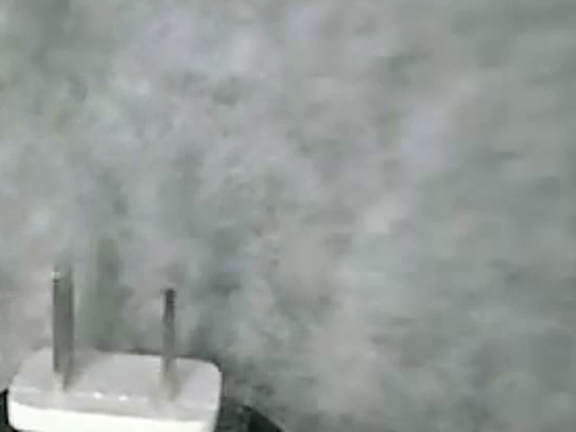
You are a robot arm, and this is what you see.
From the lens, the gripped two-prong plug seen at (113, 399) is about 11 cm away.
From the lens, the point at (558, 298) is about 13 cm away.
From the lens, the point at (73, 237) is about 12 cm away.
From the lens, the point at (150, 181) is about 12 cm away.
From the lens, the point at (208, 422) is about 11 cm away.
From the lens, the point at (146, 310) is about 12 cm away.
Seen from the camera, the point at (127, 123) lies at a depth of 11 cm.
